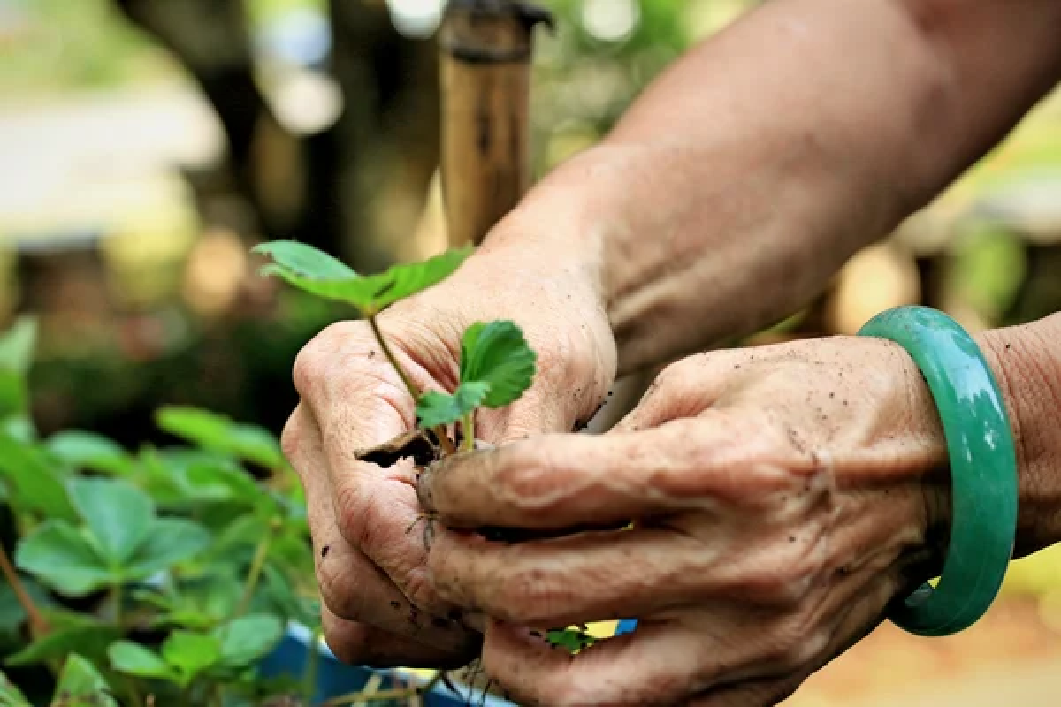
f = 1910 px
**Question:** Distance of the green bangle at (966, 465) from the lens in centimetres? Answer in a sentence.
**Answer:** It's about 43.7 cm away.

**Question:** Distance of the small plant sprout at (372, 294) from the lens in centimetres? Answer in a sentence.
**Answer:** It's about 40.5 cm away.

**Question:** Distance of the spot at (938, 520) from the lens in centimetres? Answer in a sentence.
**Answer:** It's about 45.6 cm away.

